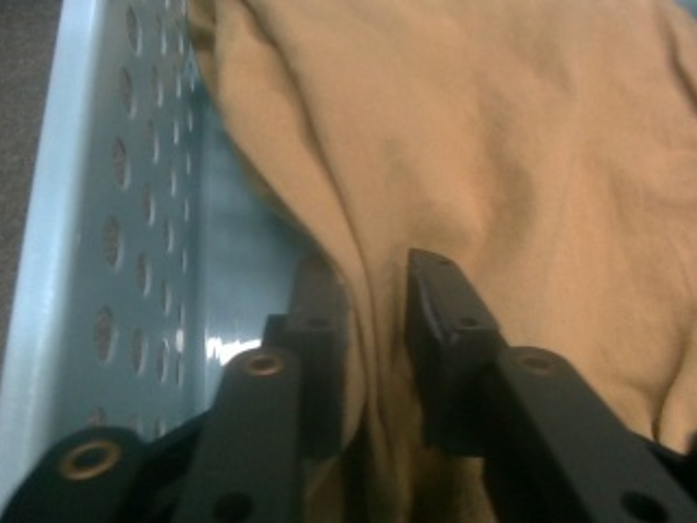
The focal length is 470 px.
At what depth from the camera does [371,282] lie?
0.099 metres

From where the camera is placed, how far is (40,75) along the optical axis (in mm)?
844

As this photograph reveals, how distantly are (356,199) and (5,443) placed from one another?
7.5cm

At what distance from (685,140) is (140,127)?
167 millimetres

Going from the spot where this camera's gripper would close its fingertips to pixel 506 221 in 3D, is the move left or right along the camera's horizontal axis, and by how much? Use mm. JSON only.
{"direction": "right", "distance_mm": 35}

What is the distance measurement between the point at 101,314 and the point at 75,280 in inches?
0.42

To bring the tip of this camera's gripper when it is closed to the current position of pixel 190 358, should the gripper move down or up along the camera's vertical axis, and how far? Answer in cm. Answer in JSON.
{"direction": "down", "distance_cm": 1.9}

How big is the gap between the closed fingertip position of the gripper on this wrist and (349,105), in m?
0.045

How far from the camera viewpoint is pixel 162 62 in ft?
0.369

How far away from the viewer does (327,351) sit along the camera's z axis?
0.241 ft

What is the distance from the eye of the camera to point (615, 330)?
0.404 feet

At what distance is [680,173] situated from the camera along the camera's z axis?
0.496 ft

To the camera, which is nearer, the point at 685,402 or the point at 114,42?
the point at 114,42

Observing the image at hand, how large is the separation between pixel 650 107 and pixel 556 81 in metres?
0.038

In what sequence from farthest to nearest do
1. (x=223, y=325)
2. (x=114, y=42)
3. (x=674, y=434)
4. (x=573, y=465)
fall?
(x=223, y=325)
(x=674, y=434)
(x=114, y=42)
(x=573, y=465)

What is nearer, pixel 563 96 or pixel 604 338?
pixel 604 338

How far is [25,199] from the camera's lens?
0.760 meters

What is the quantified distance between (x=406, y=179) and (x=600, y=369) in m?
0.065

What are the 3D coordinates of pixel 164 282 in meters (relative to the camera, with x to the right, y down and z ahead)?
(-0.043, 0.005, 0.109)

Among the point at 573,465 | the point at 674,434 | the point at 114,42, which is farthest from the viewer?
the point at 674,434

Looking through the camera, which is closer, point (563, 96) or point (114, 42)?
point (114, 42)

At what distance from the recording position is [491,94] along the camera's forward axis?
0.147m

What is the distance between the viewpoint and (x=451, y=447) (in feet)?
0.256

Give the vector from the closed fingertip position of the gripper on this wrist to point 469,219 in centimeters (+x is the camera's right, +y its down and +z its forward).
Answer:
(2.5, -1.8, 0.1)

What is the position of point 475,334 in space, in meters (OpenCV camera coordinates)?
(0.020, 0.011, 0.074)

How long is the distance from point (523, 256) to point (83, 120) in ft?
0.311

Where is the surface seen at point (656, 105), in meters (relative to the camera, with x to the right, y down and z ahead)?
(0.105, -0.053, 0.166)
